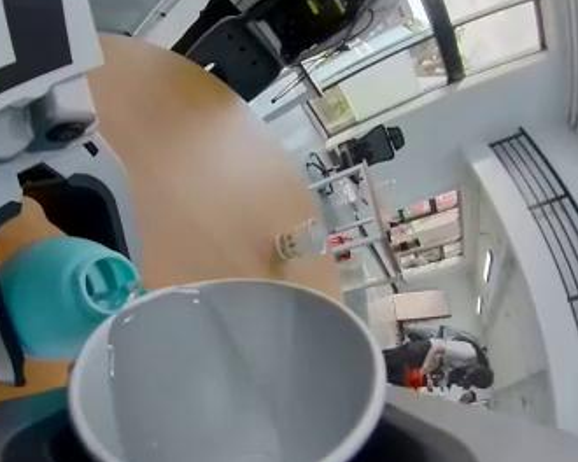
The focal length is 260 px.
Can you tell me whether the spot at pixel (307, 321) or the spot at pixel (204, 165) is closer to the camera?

spot at pixel (307, 321)

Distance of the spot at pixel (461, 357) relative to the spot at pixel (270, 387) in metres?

2.635

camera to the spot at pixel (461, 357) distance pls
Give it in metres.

2.010

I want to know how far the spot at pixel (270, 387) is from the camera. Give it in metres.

0.099

